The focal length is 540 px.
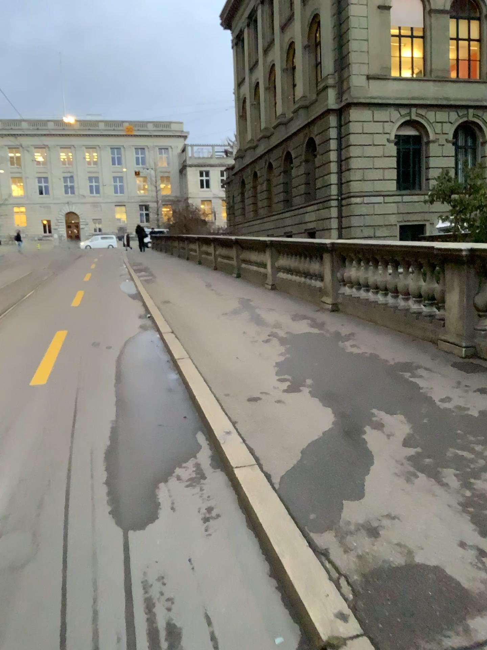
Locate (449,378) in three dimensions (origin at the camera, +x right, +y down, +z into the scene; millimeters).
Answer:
(1758, 514, 4598)

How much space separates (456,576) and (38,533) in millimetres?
1968

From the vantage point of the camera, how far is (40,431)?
4121 millimetres

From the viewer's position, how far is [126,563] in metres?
2.44

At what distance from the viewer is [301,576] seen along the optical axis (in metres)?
2.19

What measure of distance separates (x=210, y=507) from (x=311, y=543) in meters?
0.71

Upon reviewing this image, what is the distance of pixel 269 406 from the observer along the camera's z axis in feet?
13.8

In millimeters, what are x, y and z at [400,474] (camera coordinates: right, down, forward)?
(867, 859, 2959)

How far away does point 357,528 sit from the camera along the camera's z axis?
2479mm

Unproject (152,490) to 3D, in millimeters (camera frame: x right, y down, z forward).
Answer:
(-522, 995, 3123)

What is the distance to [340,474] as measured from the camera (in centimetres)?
301

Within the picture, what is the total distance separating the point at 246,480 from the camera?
3074mm

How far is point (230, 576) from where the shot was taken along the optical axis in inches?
91.2

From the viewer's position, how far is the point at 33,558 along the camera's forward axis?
8.23 feet

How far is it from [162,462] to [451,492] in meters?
1.76

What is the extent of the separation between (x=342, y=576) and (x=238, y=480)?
3.43ft
